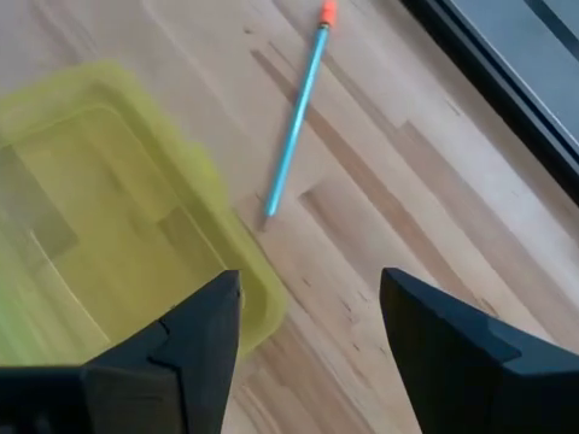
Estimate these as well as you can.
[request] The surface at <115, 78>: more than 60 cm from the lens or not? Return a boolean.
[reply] false
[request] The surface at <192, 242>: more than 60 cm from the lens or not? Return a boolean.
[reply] false
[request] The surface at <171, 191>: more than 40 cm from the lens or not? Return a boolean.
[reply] false
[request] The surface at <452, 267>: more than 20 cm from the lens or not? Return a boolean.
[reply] true
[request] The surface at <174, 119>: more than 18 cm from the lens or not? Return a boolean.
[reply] true
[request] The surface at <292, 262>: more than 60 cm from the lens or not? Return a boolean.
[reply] false
